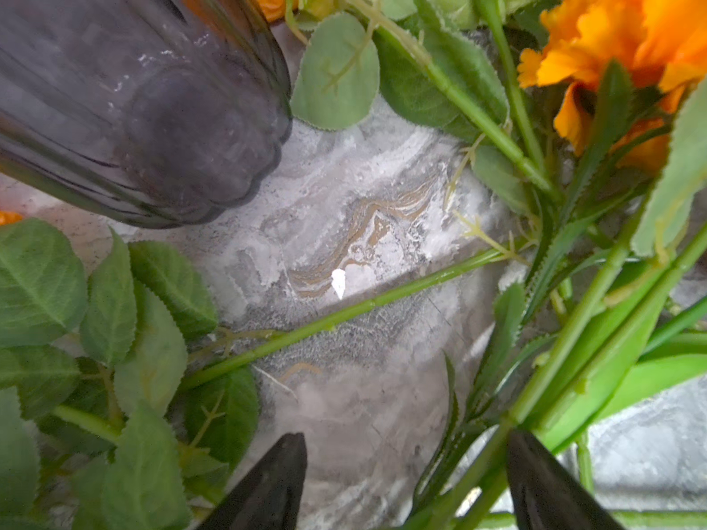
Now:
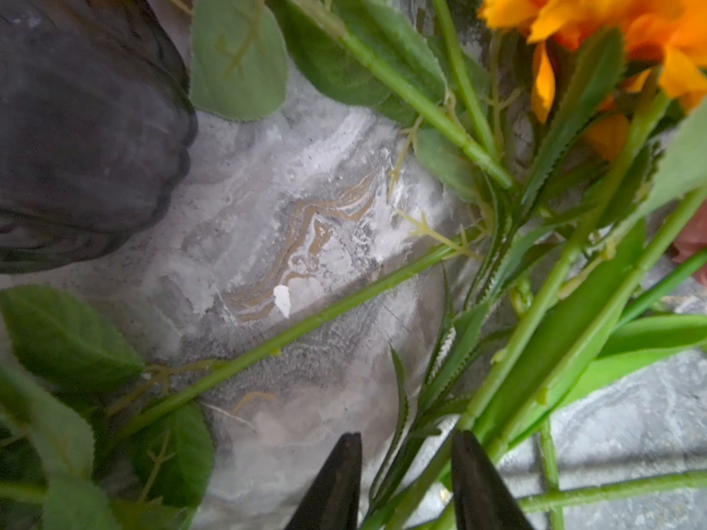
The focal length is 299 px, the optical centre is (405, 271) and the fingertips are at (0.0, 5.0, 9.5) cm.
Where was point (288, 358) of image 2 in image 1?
[336, 335]
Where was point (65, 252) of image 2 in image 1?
[179, 212]
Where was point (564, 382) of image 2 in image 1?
[604, 382]
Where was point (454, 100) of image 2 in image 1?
[512, 125]
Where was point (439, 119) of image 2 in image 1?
[500, 137]
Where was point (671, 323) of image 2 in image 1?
out of view
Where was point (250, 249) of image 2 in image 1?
[317, 235]
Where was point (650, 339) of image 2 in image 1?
[692, 350]
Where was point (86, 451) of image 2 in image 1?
[170, 384]
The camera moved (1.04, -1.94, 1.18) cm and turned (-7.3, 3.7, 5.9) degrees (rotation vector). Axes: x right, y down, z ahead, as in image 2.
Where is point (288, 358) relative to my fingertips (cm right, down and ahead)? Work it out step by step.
In image 1: (336, 335)
Lens distortion: small
Corrected for the turn = (336, 335) rotated by (7.3, -3.7, -5.9) degrees = (322, 304)
Parallax in y = 304 - 358 = -54 px
Pixels from centre = 304 - 271 = 33 px
Depth = (focal length · move down - pixels from centre · move ahead) / parallax = (299 · (-1.94) - 33 · 1.18) / (-54) = (-580.06 - 38.94) / (-54) = -619 / (-54) = 11.5 cm
Right of the camera ≈ -4.5 cm
Down from the camera ≈ 3.1 cm
From the fingertips = (right, down, depth) - fingertips = (-4.5, 3.1, 11.5) - (0.0, 5.0, 9.5) = (-4.5, -1.9, 2.0) cm
Would the fingertips close on that exact spot? no
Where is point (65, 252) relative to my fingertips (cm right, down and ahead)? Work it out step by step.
In image 1: (179, 212)
Lens distortion: small
Corrected for the turn = (179, 212) rotated by (7.3, -3.7, -5.9) degrees = (132, 194)
Parallax in x = 132 - 65 = 67 px
Pixels from centre = 132 - 405 = -273 px
Depth = (focal length · move right - pixels from centre · move ahead) / parallax = (299 · 1.04 - (-273) · 1.18) / 67 = (310.96 - (-322.14)) / 67 = 633.1 / 67 = 9.4 cm
Right of the camera = (x - centre x) · depth / focal length = (65 - 405) · 9.4 / 299 = -10.7 cm
Down from the camera = (y - centre y) · depth / focal length = (252 - 271) · 9.4 / 299 = -0.6 cm
From the fingertips = (right, down, depth) - fingertips = (-10.7, -0.6, 9.4) - (0.0, 5.0, 9.5) = (-10.7, -5.6, -0.1) cm
Would the fingertips close on that exact spot? no
